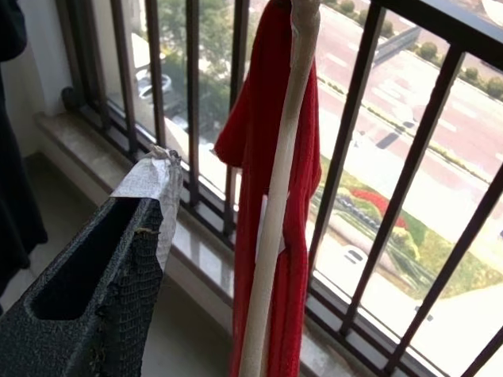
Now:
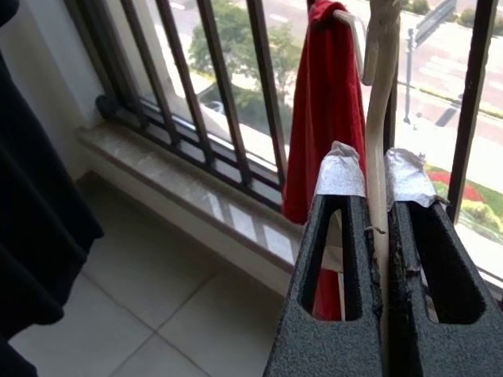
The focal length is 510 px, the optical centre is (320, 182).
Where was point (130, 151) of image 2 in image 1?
[87, 147]
